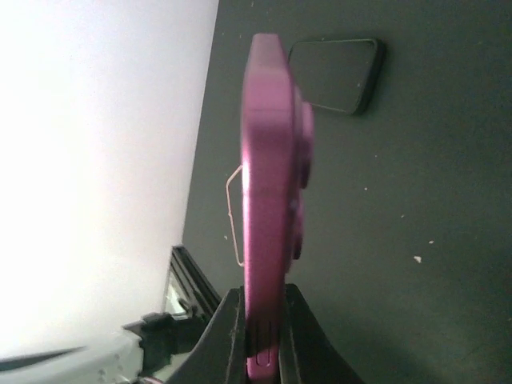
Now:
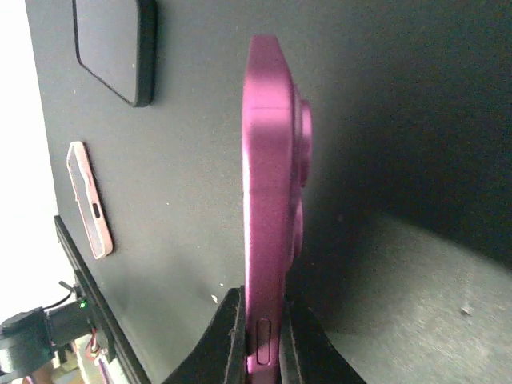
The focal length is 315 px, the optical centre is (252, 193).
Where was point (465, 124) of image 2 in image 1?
out of view
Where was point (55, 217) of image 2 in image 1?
[174, 248]
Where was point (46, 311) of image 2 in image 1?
[173, 317]
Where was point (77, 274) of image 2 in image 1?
[195, 295]
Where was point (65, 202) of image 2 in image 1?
[199, 226]
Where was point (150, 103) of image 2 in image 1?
[359, 117]
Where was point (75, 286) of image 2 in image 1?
[192, 305]
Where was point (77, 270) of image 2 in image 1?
[195, 292]
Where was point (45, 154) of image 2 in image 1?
[182, 191]
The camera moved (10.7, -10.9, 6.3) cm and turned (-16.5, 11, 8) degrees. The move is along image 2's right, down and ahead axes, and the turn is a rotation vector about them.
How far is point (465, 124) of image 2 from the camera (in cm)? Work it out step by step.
Match in image 1: out of view, so can't triangulate
Depth by eye: about 8.4 cm
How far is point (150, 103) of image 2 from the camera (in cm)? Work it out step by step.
Match in image 1: (359, 117)
Lens distortion: small
Corrected for the turn = (359, 117) rotated by (16.5, -11, -8) degrees = (285, 5)
Shift in x = 285 - 150 = 135 px
Pixels from centre = 285 - 252 = 33 px
Depth = (focal length * move right - pixels from centre * move ahead) / shift = (315 * 10.7 - 33 * 6.3) / 135 = (3370.5 - 207.9) / 135 = 3162.6 / 135 = 23.4 cm
